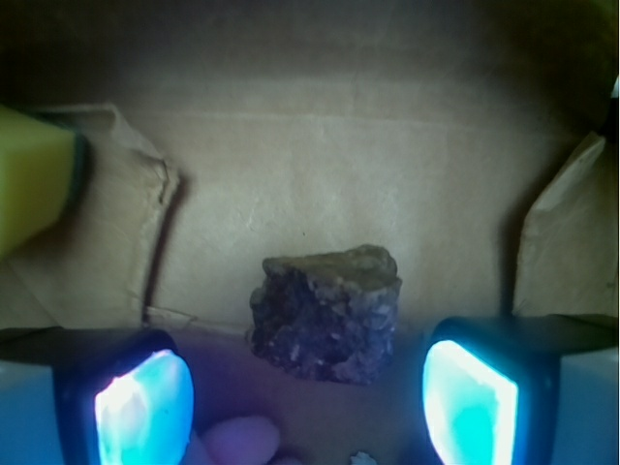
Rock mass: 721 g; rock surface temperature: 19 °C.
**What's the camera depth reading for point (75,50)? In inches, please. Round it. Leave out the unit.**
3

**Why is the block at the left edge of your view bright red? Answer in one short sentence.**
The block at the left edge is yellow, not red.

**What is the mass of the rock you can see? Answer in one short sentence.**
The rock's mass is 721 g.

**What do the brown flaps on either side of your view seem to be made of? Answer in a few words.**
Brown cardboard.

**What's the straight distance from point (210,153) over to point (513,52)? In inches, please. Round it. Leave out the unit.**
4

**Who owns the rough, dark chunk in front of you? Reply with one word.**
Unknown

**Camera-to-yellow sponge block at (28,179) range? In inches, please. Round it. Leave out the unit.**
2

